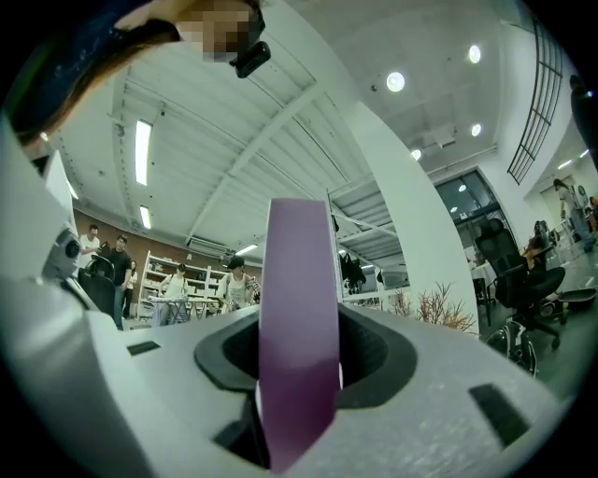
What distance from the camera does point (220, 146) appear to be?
1.669 m

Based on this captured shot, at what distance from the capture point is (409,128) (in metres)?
3.553

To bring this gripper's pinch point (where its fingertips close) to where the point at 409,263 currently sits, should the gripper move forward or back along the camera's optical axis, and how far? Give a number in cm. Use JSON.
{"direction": "forward", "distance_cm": 39.5}

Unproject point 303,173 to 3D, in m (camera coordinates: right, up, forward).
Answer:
(0.040, 1.041, 2.278)

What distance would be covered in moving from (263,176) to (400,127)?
5.155 metres

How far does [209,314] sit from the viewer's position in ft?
12.229

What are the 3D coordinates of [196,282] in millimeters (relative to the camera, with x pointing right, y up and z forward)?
(-3535, -1634, 4011)

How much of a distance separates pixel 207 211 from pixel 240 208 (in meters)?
0.735

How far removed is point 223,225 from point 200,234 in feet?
4.072

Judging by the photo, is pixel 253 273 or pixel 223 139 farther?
pixel 253 273

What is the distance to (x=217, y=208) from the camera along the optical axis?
299.7 centimetres

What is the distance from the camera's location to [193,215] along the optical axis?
3140 millimetres

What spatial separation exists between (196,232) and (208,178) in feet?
8.737

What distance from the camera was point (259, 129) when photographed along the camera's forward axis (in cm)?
153.7

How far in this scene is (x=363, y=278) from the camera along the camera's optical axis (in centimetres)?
133.9

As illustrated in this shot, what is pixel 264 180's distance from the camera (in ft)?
7.856

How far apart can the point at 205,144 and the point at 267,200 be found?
1.576 metres

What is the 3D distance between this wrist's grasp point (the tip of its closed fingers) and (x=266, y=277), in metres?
0.038

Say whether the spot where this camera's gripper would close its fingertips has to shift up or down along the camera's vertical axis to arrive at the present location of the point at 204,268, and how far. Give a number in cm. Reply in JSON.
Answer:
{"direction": "down", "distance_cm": 117.9}

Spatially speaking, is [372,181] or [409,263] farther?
[372,181]

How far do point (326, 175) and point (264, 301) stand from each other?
2.550 meters

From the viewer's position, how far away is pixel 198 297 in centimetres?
384.6

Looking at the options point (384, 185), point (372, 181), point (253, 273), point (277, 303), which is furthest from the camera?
point (253, 273)

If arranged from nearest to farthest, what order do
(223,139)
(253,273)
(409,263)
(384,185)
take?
(409,263) < (384,185) < (223,139) < (253,273)

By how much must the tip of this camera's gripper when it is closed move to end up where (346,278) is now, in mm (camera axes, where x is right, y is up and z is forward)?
(407, -338, 1072)

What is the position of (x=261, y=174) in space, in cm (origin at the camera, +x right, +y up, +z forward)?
(-67.7, 103.2, 225.1)

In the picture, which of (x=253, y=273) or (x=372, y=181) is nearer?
(x=372, y=181)
